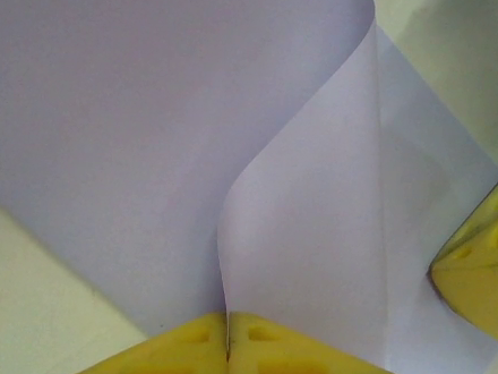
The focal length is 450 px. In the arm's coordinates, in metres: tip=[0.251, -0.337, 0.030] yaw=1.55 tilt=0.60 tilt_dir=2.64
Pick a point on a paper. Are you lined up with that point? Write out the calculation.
Paper: at (106, 60)
Going straight down, the gripper lands at: (213, 321)
Gap right in the image: about -0.025 m
Gap up in the image: about 0.060 m
Image right, in the arm's axes = (cos(yaw), sin(yaw)) = (cos(1.55), sin(1.55)) = (0.021, 1.000)
Image up, in the arm's axes = (-sin(yaw), cos(yaw)) = (-1.000, 0.021)
Move = gap right * image right + gap up * image up = -0.025 * (0.021, 1.000) + 0.060 * (-1.000, 0.021) = (-0.061, -0.024) m
New position = tip + move = (0.251, -0.337) + (-0.061, -0.024) = (0.190, -0.361) m
Length of the move = sqrt((-0.061)^2 + (-0.024)^2) = 0.066 m
Lined up (within 0.02 m)? 0.066 >= 0.02, so no
